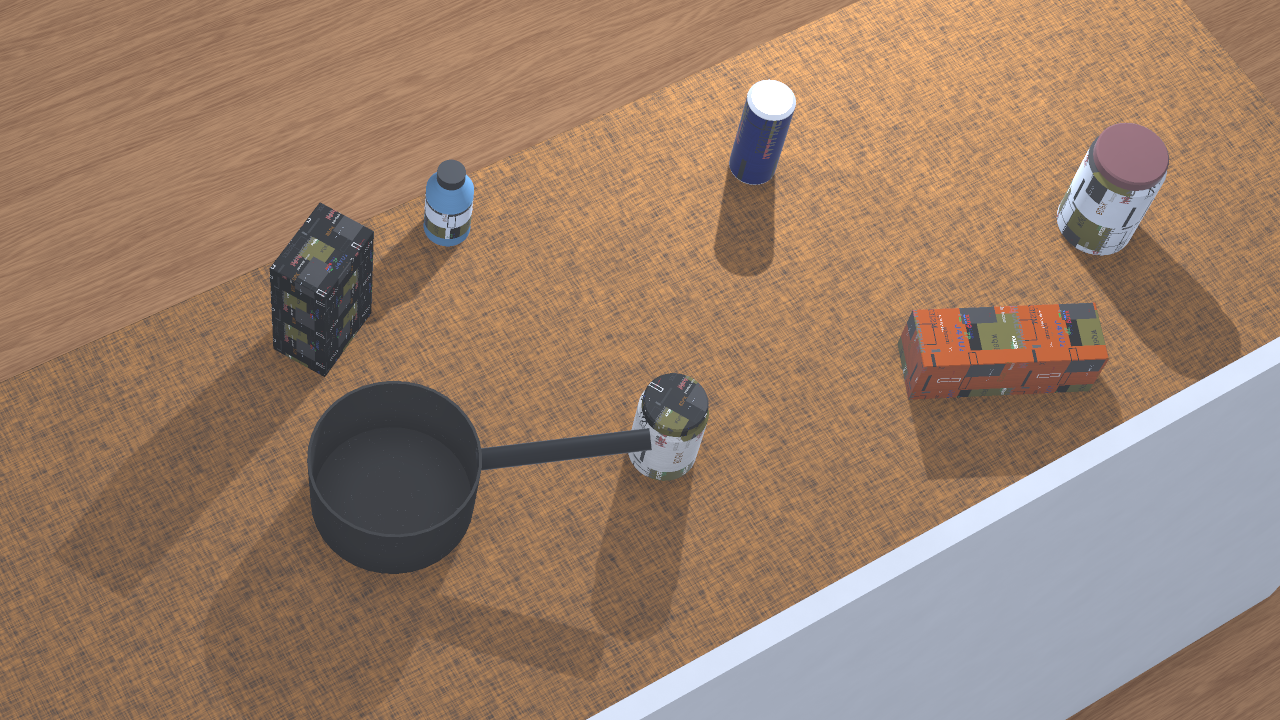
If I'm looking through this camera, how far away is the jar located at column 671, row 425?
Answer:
2.22 metres or so.
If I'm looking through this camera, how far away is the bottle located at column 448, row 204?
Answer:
2.35 metres or so.
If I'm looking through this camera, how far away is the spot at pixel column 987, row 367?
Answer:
2.35 metres or so.
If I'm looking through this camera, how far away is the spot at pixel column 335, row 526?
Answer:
2.17 metres or so.
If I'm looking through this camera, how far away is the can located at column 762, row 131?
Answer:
2.41 metres or so.
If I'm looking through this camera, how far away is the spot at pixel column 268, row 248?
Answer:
3.20 metres or so.
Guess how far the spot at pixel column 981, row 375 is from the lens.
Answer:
Roughly 2.36 metres from the viewpoint.
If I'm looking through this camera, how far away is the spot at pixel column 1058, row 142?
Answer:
The depth is 2.58 metres.
